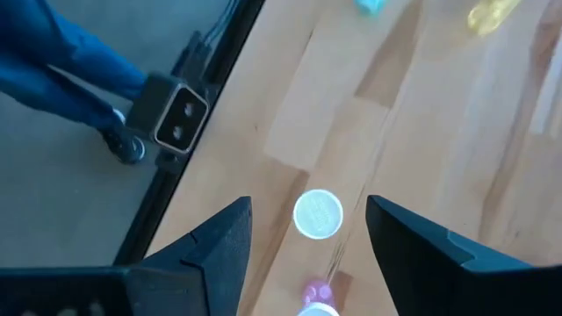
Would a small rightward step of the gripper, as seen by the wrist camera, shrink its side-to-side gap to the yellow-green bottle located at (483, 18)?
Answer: yes
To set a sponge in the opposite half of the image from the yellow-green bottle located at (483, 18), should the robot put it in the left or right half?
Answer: left
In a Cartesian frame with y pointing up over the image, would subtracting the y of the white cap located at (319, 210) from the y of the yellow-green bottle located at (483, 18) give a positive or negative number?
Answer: positive
